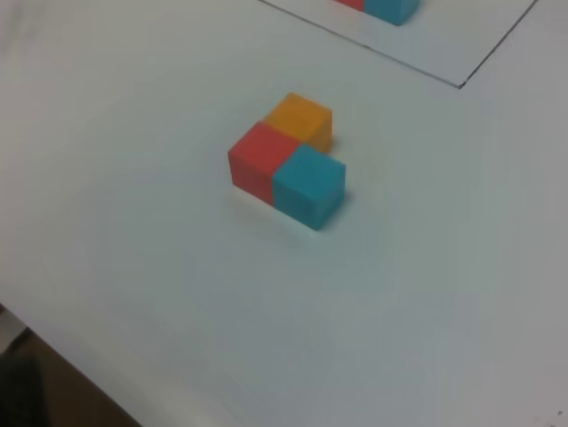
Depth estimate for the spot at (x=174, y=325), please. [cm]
Around 47.0 cm.
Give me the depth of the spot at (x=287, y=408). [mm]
Around 429 mm.
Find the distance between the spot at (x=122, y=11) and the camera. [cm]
Around 70.1 cm.
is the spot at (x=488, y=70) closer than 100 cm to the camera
Yep.
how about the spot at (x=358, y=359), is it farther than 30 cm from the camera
Yep.
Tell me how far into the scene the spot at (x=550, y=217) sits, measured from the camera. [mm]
Around 518 mm.
